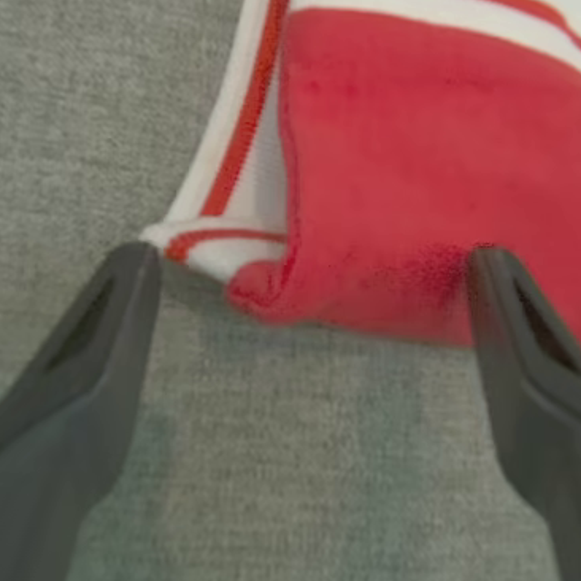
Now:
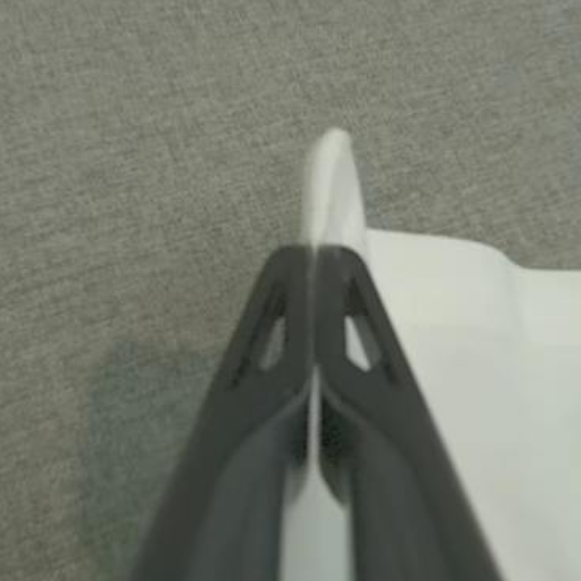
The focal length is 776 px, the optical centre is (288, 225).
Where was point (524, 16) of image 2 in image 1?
out of view
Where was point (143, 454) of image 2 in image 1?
out of view
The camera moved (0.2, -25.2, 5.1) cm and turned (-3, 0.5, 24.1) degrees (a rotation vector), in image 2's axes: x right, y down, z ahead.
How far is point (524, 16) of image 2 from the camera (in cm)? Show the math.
In image 1: out of view, so can't triangulate
Estimated depth: about 19.0 cm
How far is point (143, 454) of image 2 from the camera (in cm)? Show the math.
In image 1: out of view, so can't triangulate
Estimated depth: about 13.6 cm
